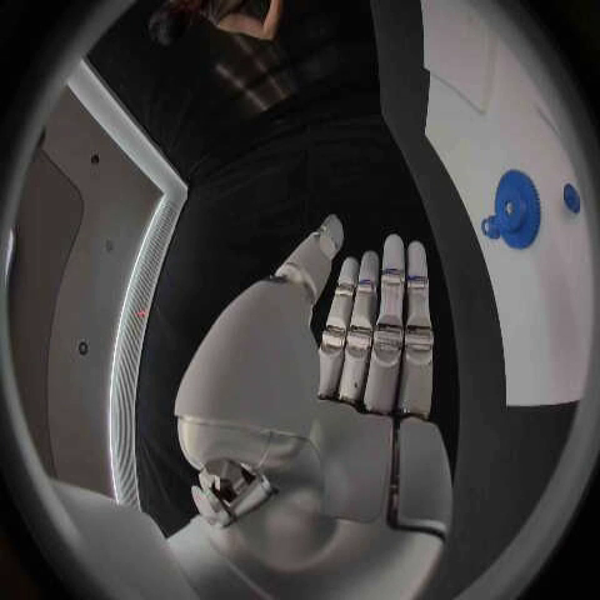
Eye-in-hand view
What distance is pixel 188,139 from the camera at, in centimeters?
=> Roughly 99.3 centimeters
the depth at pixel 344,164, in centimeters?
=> Roughly 74.3 centimeters
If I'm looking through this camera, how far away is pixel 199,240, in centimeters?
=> Roughly 105.5 centimeters
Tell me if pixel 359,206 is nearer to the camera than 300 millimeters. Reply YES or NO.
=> NO
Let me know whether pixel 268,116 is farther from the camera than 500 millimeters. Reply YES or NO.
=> YES
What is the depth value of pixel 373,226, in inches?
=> Roughly 24.3 inches
